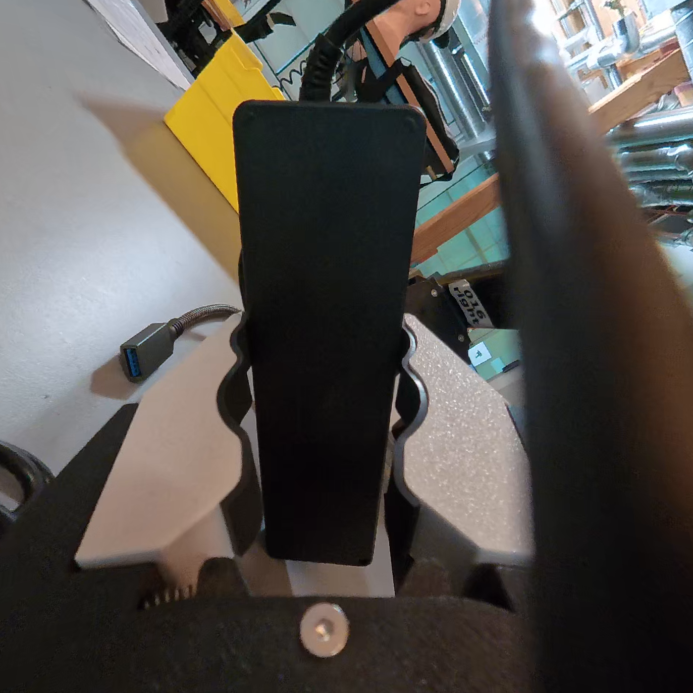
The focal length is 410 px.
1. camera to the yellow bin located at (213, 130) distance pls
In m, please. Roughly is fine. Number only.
0.39
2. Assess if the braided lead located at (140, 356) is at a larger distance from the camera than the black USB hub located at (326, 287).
Yes
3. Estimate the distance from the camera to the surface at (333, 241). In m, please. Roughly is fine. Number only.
0.11
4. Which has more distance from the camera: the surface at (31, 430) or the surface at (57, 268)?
surface at (57, 268)
